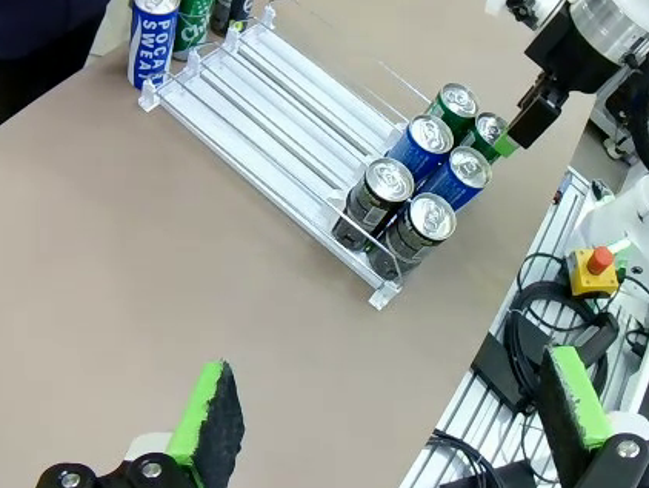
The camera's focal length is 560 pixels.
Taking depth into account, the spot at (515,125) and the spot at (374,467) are 14.7 inches apart.
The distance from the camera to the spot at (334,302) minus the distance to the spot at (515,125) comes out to 3.5 inches.
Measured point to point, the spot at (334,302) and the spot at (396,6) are 21.8 inches apart.
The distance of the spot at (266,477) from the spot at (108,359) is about 7.5 inches.
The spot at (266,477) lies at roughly 19.9 inches from the camera.
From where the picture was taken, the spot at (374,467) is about 21.4 inches away.
